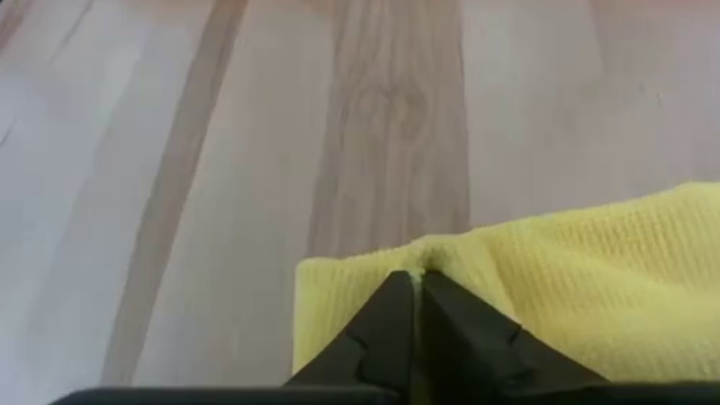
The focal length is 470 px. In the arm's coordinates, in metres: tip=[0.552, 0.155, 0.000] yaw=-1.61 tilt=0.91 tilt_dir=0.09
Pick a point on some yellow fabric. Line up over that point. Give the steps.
Yellow fabric: pixel (667, 284)
Where the gripper would land: (419, 301)
Gap right in the picture: about 0.058 m
Gap up in the picture: about 0.000 m
Picture right, in the arm's axes = (cos(yaw), sin(yaw)) = (cos(-1.61), sin(-1.61)) = (-0.039, -0.999)
Picture up, in the arm's axes = (-sin(yaw), cos(yaw)) = (0.999, -0.039)
Move = gap right * picture right + gap up * picture up = 0.058 * (-0.039, -0.999) + 0.000 * (0.999, -0.039) = (-0.002, -0.058) m
Target = tip + move = (0.552, 0.155) + (-0.002, -0.058) = (0.550, 0.097) m
Length of the move = sqrt((-0.002)^2 + (-0.058)^2) = 0.058 m
Lined up before the move (within 0.02 m)? 0.058 >= 0.02, so no
